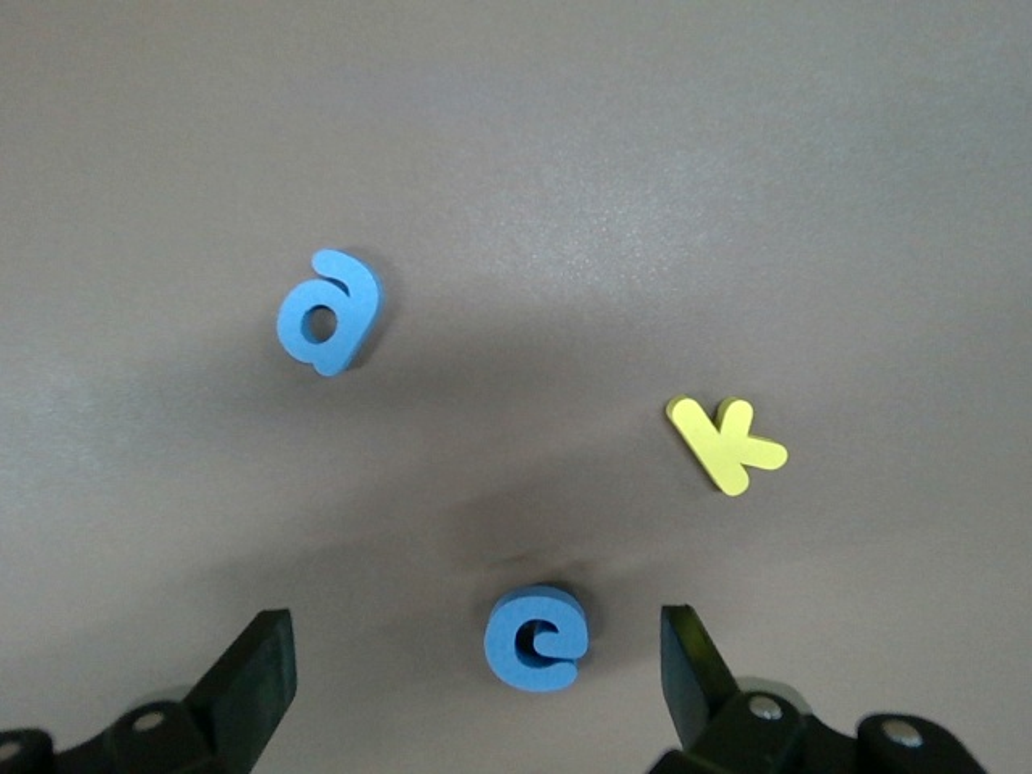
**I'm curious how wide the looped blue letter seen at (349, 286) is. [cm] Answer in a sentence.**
I'd put it at 2.4 centimetres.

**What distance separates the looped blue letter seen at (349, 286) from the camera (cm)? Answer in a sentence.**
It's roughly 17.4 centimetres from the lens.

